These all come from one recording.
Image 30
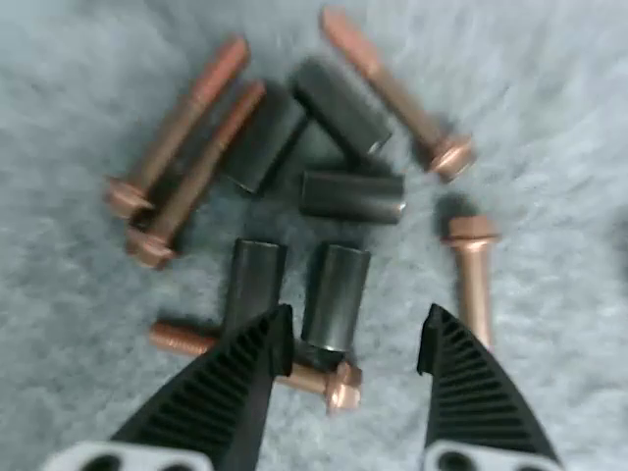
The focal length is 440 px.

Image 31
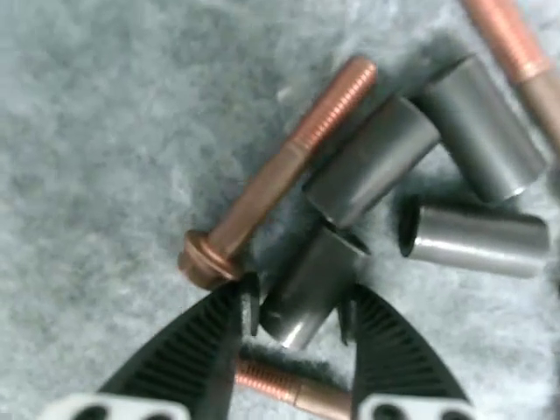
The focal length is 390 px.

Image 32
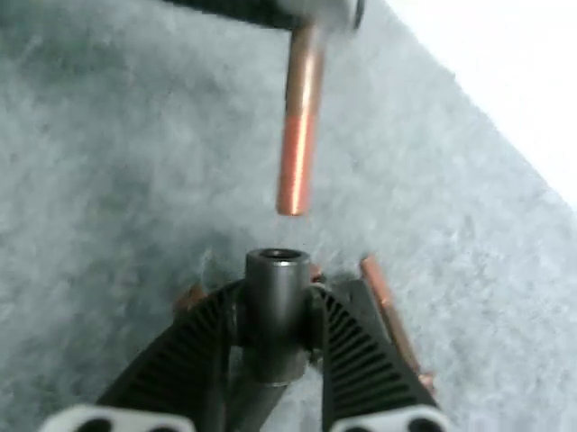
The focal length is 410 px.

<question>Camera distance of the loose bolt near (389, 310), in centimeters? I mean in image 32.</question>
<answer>about 21.1 cm</answer>
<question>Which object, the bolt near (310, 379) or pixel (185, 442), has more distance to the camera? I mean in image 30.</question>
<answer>the bolt near (310, 379)</answer>
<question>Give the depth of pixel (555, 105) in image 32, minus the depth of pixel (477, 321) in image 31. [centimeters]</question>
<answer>27.2 cm</answer>
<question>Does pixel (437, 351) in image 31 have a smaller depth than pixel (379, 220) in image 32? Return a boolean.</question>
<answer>true</answer>
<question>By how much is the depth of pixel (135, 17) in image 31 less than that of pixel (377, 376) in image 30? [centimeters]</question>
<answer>6.3 cm</answer>
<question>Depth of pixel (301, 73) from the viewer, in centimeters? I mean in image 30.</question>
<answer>about 15.2 cm</answer>
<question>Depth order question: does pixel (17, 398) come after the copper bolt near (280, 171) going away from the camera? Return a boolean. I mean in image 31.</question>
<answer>true</answer>
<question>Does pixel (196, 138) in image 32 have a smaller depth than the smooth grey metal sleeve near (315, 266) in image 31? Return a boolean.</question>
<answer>false</answer>
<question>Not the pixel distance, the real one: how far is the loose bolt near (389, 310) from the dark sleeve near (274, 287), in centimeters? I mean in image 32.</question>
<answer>about 11.7 cm</answer>
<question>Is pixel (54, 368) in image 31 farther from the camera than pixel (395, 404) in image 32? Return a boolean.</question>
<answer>true</answer>
